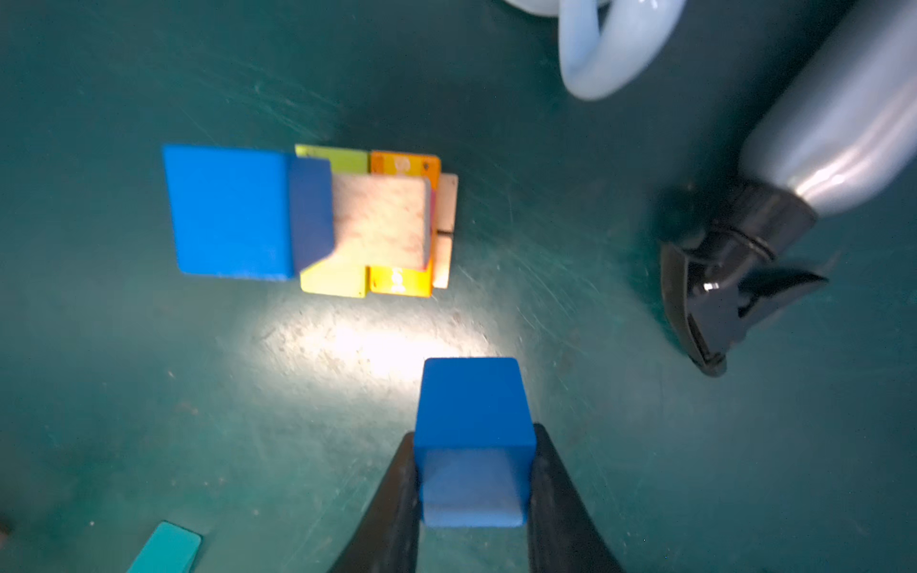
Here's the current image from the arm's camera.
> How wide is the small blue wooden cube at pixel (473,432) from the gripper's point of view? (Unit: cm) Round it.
3 cm
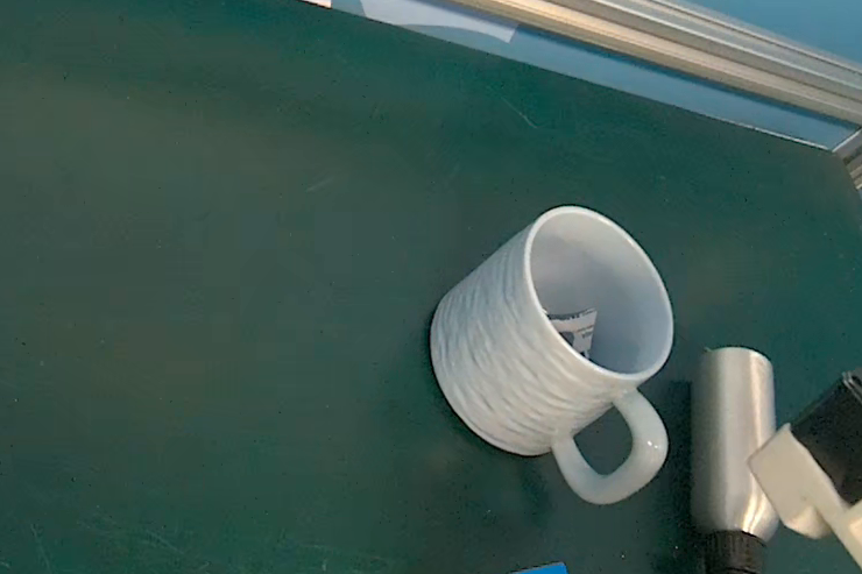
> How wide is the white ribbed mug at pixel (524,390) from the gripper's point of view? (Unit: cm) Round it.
12 cm
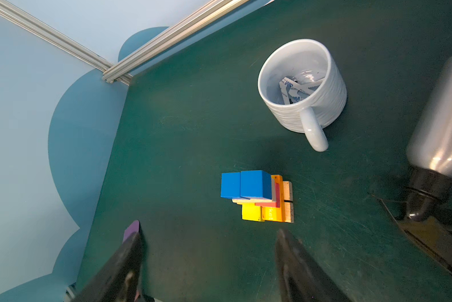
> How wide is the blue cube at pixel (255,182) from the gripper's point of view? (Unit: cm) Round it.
4 cm
